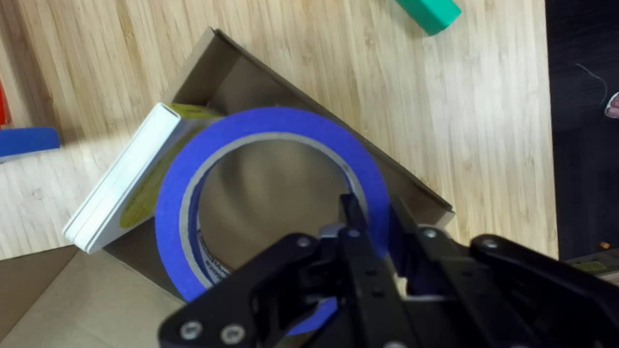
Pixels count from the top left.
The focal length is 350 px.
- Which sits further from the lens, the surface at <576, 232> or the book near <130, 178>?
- the surface at <576, 232>
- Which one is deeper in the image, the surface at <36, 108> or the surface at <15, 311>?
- the surface at <36, 108>
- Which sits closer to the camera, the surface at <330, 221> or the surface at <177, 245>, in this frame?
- the surface at <177, 245>
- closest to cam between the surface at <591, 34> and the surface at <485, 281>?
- the surface at <485, 281>
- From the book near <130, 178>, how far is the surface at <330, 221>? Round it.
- 6 inches
